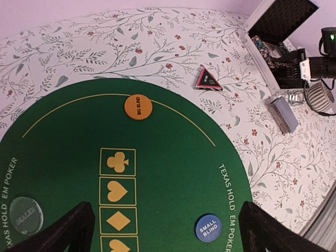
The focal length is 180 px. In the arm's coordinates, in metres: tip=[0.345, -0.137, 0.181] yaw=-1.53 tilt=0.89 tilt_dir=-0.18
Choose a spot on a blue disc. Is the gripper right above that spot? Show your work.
Blue disc: pixel (208, 228)
Going straight down, the gripper lands at: (137, 204)
Offset right in the image ≈ 0.113 m
Offset up in the image ≈ -0.044 m
Image right, in the arm's axes = (cos(yaw), sin(yaw)) = (cos(-1.53), sin(-1.53)) = (0.041, -0.999)
Image up, in the arm's axes = (-sin(yaw), cos(yaw)) = (0.999, 0.041)
Move = offset right · image right + offset up · image up = 0.113 · (0.041, -0.999) + (-0.044) · (0.999, 0.041) = (-0.039, -0.115) m
Goal = tip + move = (0.345, -0.137) + (-0.039, -0.115) = (0.306, -0.252) m
Length of the move = √((-0.039)² + (-0.115)²) = 0.121 m
Lined up (within 0.02 m)? 0.121 ≥ 0.02, so no
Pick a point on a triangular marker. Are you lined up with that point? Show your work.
Triangular marker: pixel (207, 79)
Going straight down, the gripper lands at: (137, 204)
Offset right in the image ≈ 0.131 m
Offset up in the image ≈ 0.241 m
Image right, in the arm's axes = (cos(yaw), sin(yaw)) = (cos(-1.53), sin(-1.53)) = (0.041, -0.999)
Image up, in the arm's axes = (-sin(yaw), cos(yaw)) = (0.999, 0.041)
Move = offset right · image right + offset up · image up = 0.131 · (0.041, -0.999) + 0.241 · (0.999, 0.041) = (0.246, -0.121) m
Goal = tip + move = (0.345, -0.137) + (0.246, -0.121) = (0.591, -0.258) m
Length of the move = √(0.246² + (-0.121)²) = 0.274 m
Lined up (within 0.02 m)? 0.274 ≥ 0.02, so no
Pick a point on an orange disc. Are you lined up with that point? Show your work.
Orange disc: pixel (137, 106)
Going straight down, the gripper lands at: (137, 204)
Offset right in the image ≈ -0.008 m
Offset up in the image ≈ 0.161 m
Image right, in the arm's axes = (cos(yaw), sin(yaw)) = (cos(-1.53), sin(-1.53)) = (0.041, -0.999)
Image up, in the arm's axes = (-sin(yaw), cos(yaw)) = (0.999, 0.041)
Move = offset right · image right + offset up · image up = -0.008 · (0.041, -0.999) + 0.161 · (0.999, 0.041) = (0.161, 0.015) m
Goal = tip + move = (0.345, -0.137) + (0.161, 0.015) = (0.506, -0.122) m
Length of the move = √(0.161² + 0.015²) = 0.162 m
Lined up (within 0.02 m)? 0.162 ≥ 0.02, so no
